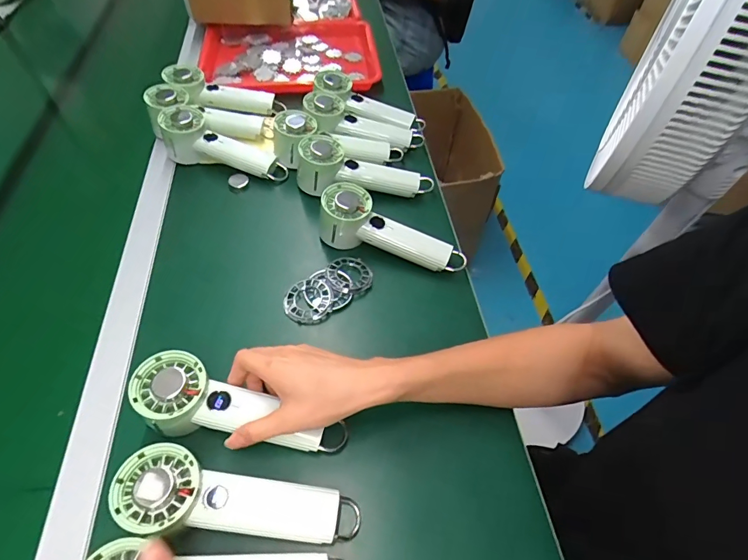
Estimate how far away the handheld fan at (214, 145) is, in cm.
62.1
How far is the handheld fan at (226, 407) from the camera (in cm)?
39.1
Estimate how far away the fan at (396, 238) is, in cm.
53.8
